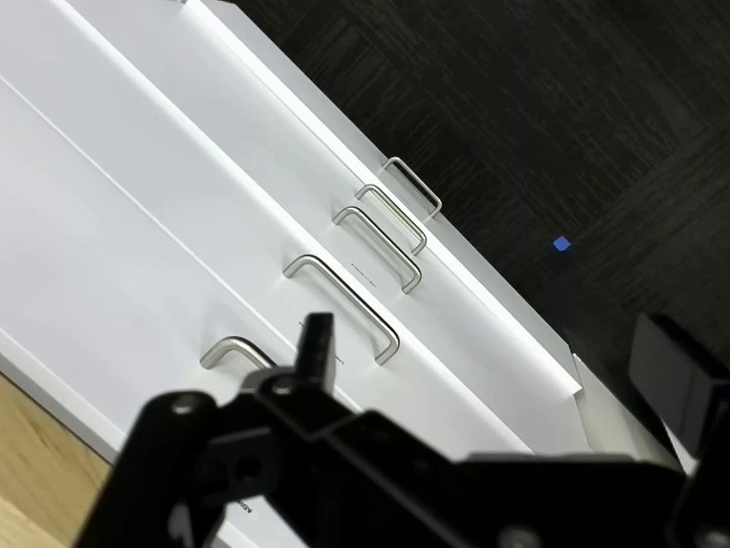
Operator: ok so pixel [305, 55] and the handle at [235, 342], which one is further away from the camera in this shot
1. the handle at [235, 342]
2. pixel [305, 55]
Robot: 2
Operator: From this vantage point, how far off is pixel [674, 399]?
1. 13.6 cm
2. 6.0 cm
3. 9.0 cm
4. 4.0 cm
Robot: 1
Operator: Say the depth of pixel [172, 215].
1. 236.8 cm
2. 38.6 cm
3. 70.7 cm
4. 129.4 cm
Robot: 2
